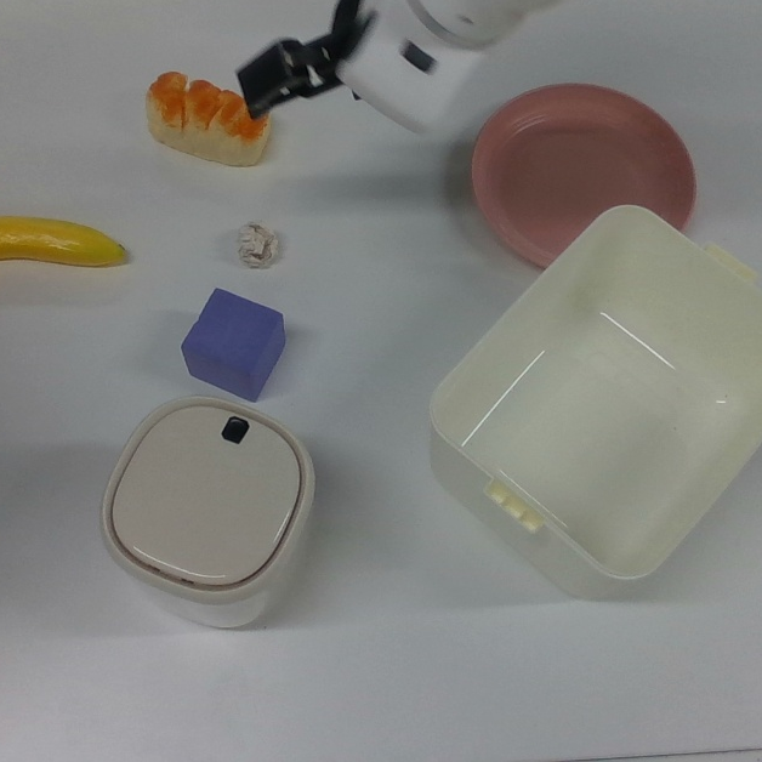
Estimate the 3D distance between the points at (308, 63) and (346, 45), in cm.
3.2
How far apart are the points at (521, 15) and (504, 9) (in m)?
0.02
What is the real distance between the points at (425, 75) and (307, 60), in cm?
11.0
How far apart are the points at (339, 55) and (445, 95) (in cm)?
10.2
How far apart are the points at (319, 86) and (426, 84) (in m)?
0.13
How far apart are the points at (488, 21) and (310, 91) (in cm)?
16.7
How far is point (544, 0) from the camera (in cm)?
58.6
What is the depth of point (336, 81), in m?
0.74
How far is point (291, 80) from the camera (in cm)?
70.8
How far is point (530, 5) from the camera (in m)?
0.59
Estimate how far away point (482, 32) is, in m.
0.62
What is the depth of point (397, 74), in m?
0.62
